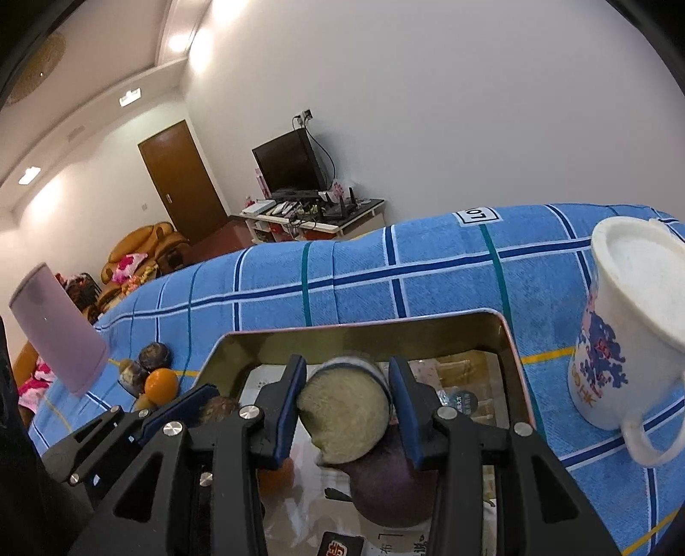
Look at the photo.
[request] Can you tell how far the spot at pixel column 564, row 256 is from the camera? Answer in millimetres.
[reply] 150
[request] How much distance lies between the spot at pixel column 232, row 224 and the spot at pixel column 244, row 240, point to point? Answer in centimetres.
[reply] 115.1
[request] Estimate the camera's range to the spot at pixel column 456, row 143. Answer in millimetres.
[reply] 916
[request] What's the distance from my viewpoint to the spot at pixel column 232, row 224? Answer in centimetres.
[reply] 397.9
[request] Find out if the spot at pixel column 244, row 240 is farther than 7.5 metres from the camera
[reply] No
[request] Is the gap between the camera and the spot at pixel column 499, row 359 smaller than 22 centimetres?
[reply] Yes
